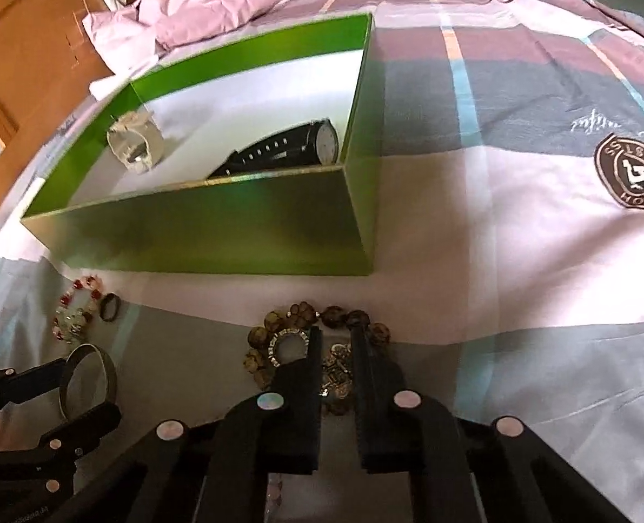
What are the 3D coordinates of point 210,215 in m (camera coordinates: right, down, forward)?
(-0.050, -0.020, 0.141)

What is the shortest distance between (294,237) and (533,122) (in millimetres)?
199

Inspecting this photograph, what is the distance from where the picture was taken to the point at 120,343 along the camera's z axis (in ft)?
0.60

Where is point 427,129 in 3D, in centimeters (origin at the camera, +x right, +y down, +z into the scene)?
(7.5, -9.5, 21.6)

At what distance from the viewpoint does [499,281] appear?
144 millimetres

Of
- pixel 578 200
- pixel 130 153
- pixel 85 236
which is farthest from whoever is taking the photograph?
pixel 130 153

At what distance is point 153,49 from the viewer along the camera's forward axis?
468 millimetres

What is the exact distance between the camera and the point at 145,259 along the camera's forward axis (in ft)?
0.63

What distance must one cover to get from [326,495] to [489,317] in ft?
0.35

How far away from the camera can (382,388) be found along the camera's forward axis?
0.276ft

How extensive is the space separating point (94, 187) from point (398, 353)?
30.8 cm

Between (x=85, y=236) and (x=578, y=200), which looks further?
(x=85, y=236)

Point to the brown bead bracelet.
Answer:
(269, 349)

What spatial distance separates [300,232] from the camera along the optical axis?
142 millimetres

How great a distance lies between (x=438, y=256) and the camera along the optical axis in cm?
16.1

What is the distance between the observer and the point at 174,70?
27.3 centimetres

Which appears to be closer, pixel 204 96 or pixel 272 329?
pixel 272 329

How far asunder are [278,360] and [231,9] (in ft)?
2.21
